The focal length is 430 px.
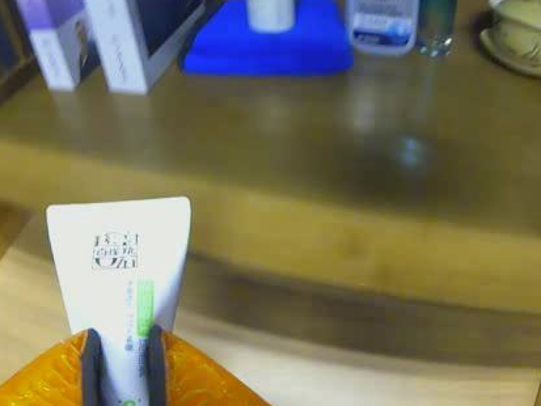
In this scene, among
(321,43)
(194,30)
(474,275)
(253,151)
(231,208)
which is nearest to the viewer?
(474,275)

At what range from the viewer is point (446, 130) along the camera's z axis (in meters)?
0.282

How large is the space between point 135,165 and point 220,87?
0.357 ft

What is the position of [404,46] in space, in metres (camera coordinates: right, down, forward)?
(0.125, -0.147, 0.340)

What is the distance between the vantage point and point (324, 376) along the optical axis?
27.7 cm

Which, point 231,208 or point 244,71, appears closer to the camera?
point 231,208

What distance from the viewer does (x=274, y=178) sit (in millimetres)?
251

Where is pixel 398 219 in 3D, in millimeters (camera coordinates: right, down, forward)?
(71, 11, 229)

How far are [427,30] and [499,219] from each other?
209 mm

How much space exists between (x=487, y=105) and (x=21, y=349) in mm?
421

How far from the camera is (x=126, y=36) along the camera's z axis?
0.279 metres

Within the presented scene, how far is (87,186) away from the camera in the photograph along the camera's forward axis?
0.806ft

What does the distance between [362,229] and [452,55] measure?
0.815ft

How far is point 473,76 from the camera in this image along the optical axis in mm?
333

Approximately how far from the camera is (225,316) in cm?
30.7

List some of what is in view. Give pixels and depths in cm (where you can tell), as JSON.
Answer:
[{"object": "blue cloth", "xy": [267, 45], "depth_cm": 32.2}, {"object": "lidded teacup", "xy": [527, 32]}, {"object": "countertop", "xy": [307, 189], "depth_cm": 24.4}, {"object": "white tube", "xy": [121, 294]}]

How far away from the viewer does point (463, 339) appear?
29.3cm

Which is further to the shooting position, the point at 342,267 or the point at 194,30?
the point at 194,30
